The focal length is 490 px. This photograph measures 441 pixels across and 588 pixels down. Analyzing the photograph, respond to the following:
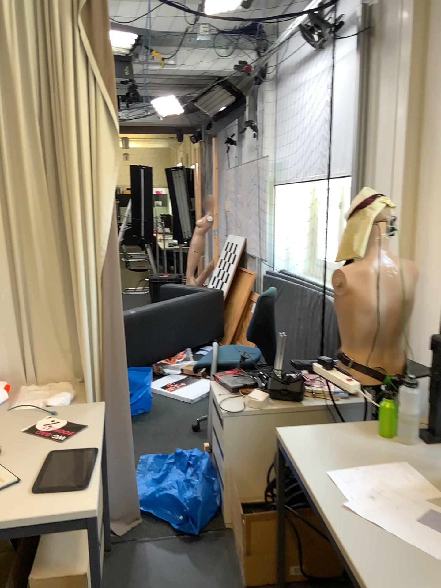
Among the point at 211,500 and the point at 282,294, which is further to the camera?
the point at 282,294

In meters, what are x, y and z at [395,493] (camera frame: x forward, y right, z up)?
(1.48, 0.53, -0.62)

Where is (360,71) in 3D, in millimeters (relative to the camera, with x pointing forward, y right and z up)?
(2771, 799, 1226)

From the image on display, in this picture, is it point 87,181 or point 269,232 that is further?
point 269,232

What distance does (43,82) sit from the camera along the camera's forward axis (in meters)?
2.15

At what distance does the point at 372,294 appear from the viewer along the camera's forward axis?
201 centimetres

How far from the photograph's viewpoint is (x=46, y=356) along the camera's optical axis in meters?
2.50

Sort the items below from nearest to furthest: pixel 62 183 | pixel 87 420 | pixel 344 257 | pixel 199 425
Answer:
pixel 87 420, pixel 344 257, pixel 62 183, pixel 199 425

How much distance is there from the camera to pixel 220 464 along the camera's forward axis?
7.82 ft

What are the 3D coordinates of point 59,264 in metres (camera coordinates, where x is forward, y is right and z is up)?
(2.42, -0.79, 0.12)

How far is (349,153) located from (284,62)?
1.45 metres

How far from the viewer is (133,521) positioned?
97.3 inches

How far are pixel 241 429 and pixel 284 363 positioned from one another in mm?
1389

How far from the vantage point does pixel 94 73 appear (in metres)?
2.13

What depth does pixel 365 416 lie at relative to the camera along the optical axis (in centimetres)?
217

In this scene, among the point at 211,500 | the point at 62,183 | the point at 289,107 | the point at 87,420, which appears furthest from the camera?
the point at 289,107

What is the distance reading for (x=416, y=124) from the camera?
7.70 feet

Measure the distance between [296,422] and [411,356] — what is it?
67 centimetres

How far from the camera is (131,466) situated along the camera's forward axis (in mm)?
2457

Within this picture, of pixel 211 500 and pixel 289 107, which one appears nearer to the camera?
pixel 211 500

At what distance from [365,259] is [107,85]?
1391 mm

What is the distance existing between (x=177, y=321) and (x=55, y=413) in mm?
2838

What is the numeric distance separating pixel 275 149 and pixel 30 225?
9.15 feet
